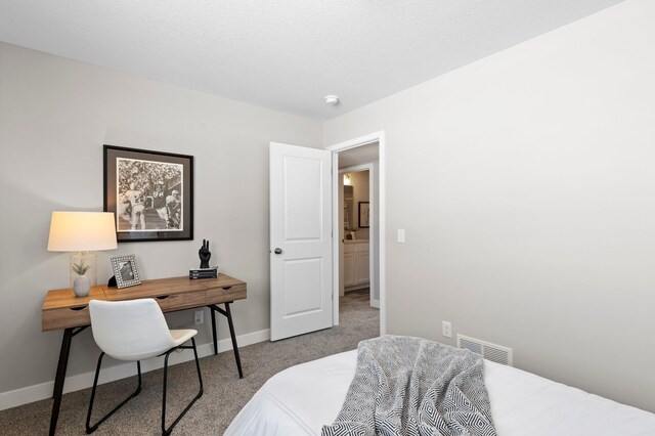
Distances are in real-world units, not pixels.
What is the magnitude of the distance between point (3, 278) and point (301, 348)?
2349mm

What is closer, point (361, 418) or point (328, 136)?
point (361, 418)

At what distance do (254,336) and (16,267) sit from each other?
6.51 ft

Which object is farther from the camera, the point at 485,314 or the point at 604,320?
the point at 485,314

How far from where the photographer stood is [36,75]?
239cm

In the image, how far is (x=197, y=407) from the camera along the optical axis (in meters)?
2.22

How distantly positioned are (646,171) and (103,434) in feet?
11.1

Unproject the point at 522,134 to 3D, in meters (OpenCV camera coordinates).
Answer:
(1.32, -0.57, 2.27)

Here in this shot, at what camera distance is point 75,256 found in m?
2.38

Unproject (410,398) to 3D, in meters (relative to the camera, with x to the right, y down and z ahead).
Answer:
(0.30, 0.64, 1.19)

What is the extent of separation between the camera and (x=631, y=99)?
183 centimetres

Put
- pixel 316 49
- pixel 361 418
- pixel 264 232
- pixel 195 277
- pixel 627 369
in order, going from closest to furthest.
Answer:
pixel 361 418, pixel 627 369, pixel 316 49, pixel 195 277, pixel 264 232

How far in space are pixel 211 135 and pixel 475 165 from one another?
2.37m

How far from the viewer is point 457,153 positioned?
2648 mm

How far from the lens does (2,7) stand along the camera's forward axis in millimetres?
1904

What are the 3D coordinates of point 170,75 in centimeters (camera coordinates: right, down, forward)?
(-131, -119, 278)

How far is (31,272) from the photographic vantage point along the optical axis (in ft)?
7.72

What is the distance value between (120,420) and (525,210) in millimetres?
2961

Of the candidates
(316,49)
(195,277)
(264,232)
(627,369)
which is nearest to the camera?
(627,369)

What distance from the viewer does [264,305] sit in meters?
3.53

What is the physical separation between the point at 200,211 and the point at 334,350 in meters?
1.84

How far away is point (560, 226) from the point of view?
6.87 feet
